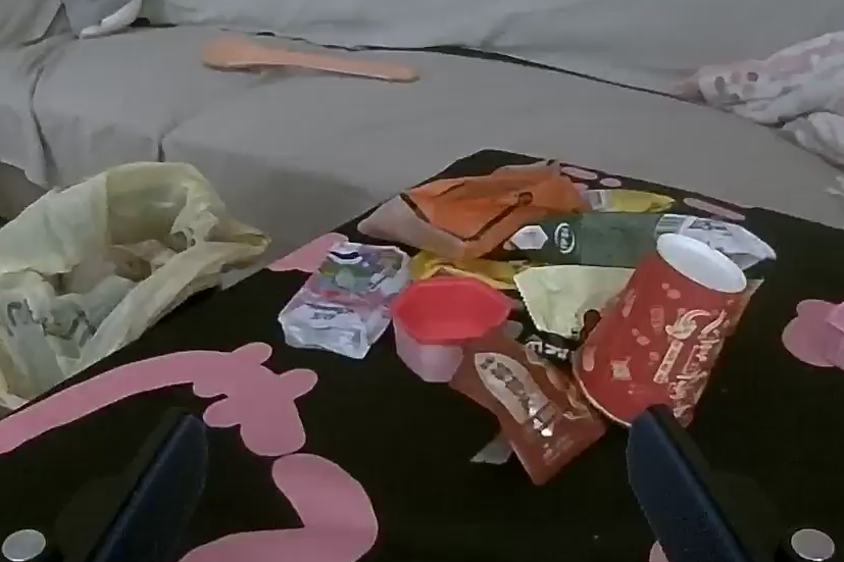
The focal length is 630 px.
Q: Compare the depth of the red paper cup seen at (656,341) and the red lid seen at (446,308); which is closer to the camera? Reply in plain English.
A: Going with the red paper cup.
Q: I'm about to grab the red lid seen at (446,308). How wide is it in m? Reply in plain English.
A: My estimate is 0.069m.
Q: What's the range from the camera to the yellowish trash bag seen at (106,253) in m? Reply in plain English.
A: Depth: 0.426m.
